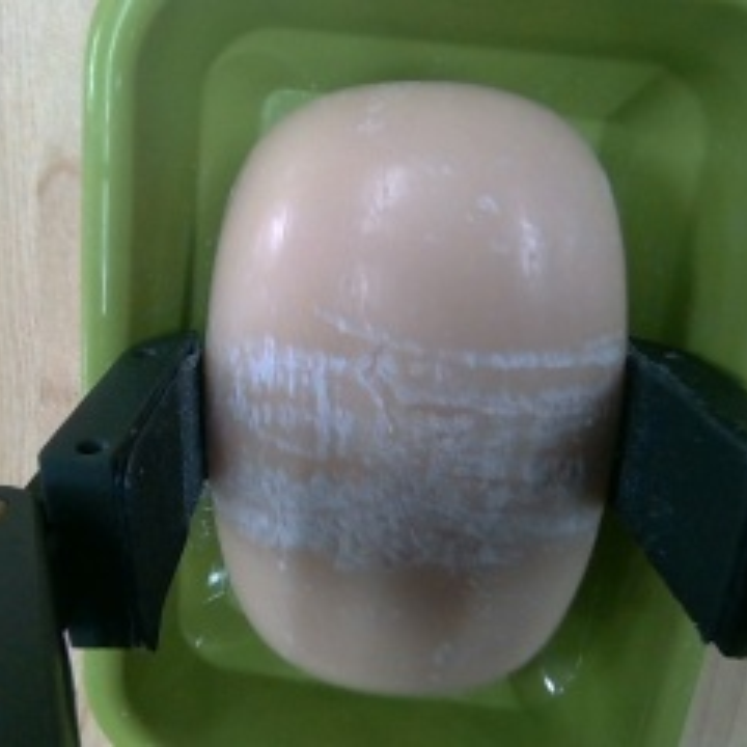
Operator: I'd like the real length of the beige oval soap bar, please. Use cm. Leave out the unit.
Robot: 7.4
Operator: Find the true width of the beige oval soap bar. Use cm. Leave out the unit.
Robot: 4.8
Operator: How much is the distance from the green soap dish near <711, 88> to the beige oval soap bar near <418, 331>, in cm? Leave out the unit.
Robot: 5.7
